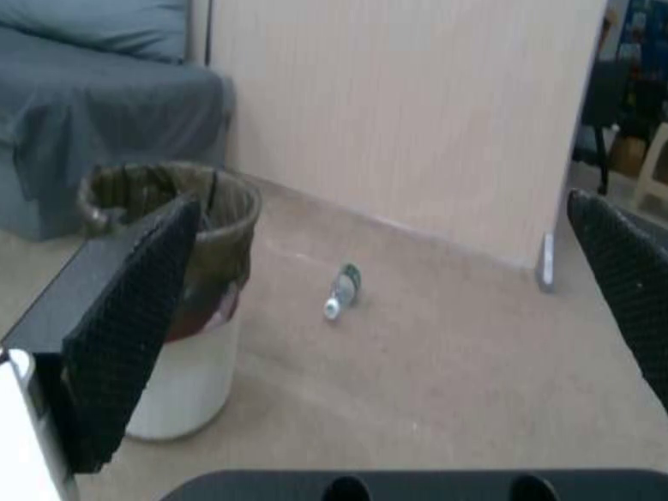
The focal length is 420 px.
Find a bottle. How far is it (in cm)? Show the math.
Position in the image: (346, 283)
Opposite edges: (333, 320), (353, 265)
Span in the image = sqrt((353 - 333)^2 + (320 - 265)^2) = 59 px
Real span: about 13.8 cm
Distance = focal length * real span / span in the image = 420 * 13.8 / 59 = 98.2 cm
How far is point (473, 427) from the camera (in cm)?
75.0
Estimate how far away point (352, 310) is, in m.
1.023
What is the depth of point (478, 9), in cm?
136.1
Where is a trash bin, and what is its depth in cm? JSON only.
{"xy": [189, 384], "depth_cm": 60.1}
